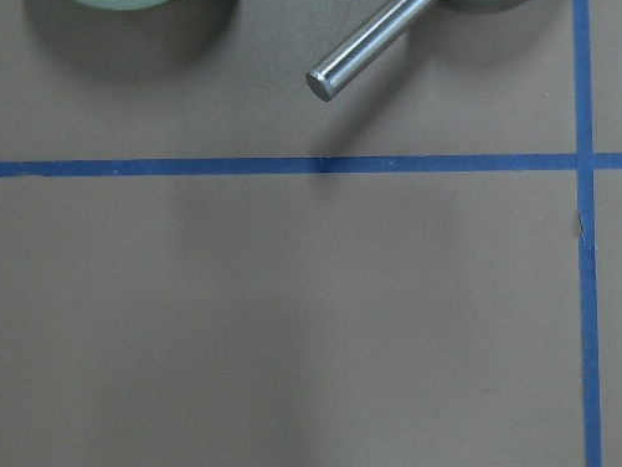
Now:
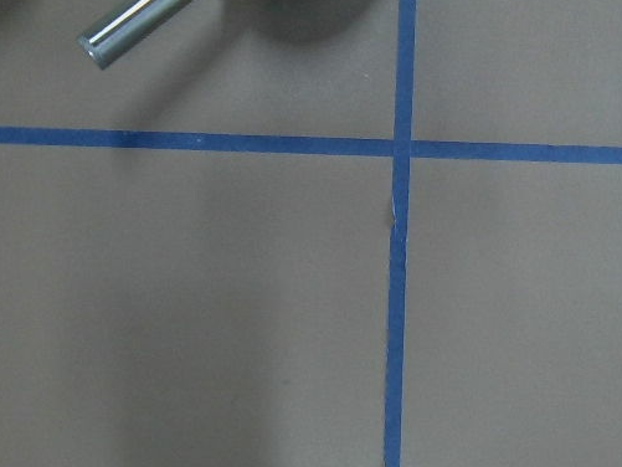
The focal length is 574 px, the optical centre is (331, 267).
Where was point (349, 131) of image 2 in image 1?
[533, 146]
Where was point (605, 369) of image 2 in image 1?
out of view
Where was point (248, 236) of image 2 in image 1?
[443, 251]
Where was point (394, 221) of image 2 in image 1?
[581, 230]
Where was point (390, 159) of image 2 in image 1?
[574, 172]
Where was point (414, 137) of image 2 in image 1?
[595, 150]
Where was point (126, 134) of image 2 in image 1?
[322, 160]
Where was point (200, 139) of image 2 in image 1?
[392, 162]
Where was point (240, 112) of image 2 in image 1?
[429, 134]
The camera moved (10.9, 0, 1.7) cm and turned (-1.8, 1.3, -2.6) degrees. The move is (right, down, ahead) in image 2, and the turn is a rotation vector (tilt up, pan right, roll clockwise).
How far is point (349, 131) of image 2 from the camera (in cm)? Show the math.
Match in image 1: (533, 146)
Lens distortion: small
Corrected for the turn = (533, 146) rotated by (1.8, -1.3, 2.6) degrees = (525, 137)
Disparity in x = 525 - 349 = 176 px
Pixels from centre = 525 - 331 = 194 px
Depth = (focal length * move right - pixels from centre * move ahead) / disparity = (574 * 10.9 - 194 * 1.7) / 176 = (6256.6 - 329.8) / 176 = 5926.8 / 176 = 33.7 cm
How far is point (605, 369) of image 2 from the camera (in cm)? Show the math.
Match in image 1: out of view, so can't triangulate
Depth ≈ 33.6 cm
